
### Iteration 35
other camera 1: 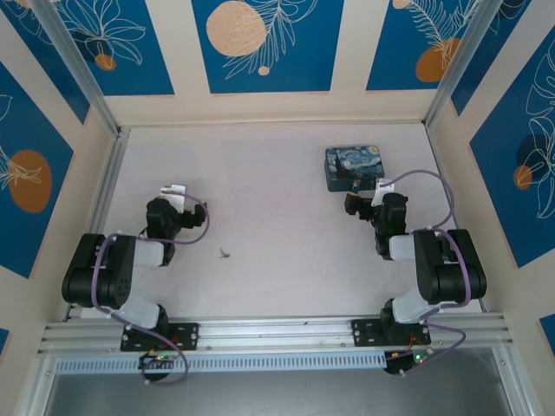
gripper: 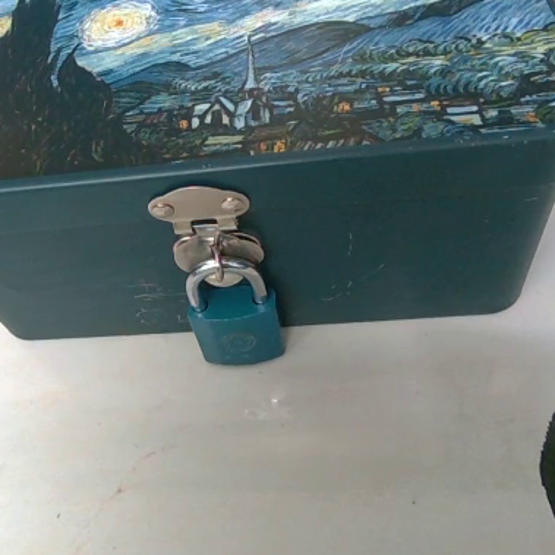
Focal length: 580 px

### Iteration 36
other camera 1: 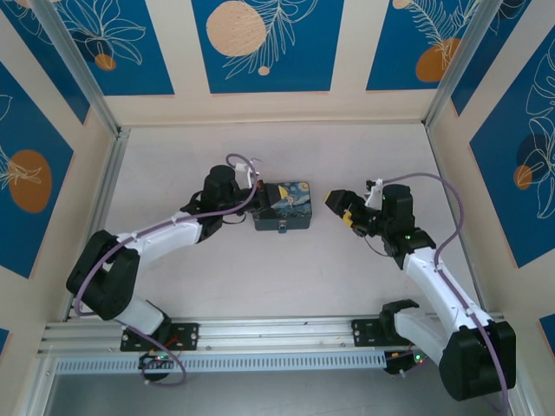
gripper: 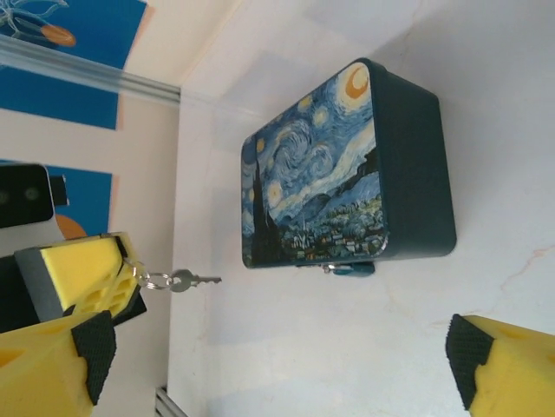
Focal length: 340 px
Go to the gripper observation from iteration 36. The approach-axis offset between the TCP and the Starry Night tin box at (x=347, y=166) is 5.4 in.
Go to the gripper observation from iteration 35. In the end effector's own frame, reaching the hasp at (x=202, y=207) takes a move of 0.5 in to the left, 0.8 in up and 1.9 in forward.
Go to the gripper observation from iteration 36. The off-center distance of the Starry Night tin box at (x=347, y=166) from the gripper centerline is 1.7 in to the right.
